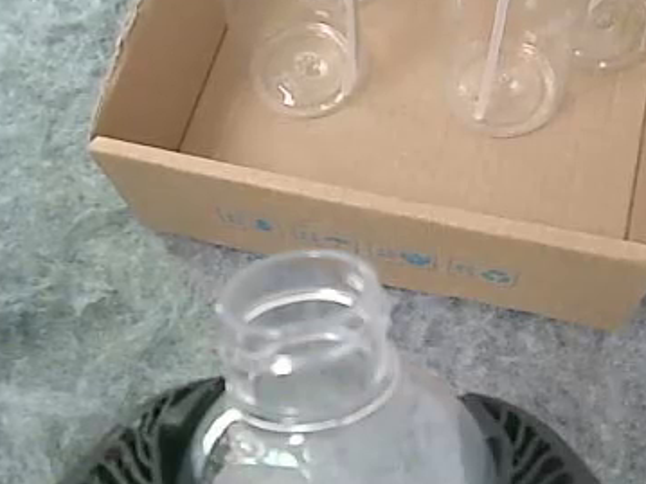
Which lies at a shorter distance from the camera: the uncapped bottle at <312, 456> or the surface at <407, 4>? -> uncapped bottle at <312, 456>
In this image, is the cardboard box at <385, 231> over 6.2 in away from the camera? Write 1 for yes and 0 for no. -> 1
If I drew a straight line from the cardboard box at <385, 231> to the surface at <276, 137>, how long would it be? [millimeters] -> 82
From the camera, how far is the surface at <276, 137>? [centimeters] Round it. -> 29
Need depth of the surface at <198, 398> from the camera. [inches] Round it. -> 5
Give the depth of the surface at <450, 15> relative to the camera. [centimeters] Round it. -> 30
